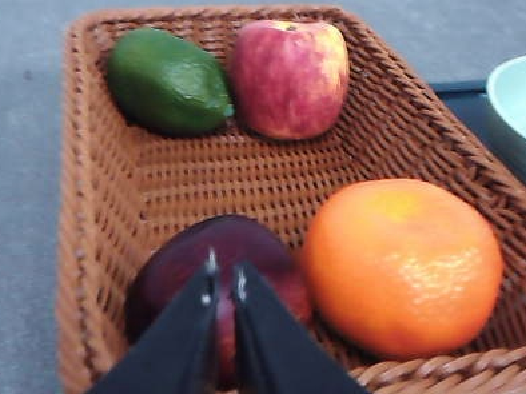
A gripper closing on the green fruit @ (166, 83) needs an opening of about 80 mm.
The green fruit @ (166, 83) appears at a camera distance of 346 mm.
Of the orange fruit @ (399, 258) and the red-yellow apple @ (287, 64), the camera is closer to the orange fruit.
